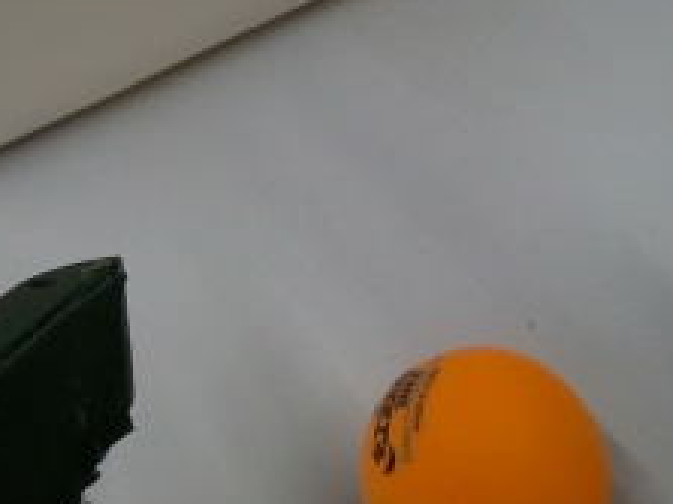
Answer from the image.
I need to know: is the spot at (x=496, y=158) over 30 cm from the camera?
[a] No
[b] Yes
[a] No
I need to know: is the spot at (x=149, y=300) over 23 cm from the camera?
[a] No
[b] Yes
[a] No
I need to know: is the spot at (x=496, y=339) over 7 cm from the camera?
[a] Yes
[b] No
[a] Yes
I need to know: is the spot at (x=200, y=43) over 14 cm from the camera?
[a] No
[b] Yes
[b] Yes
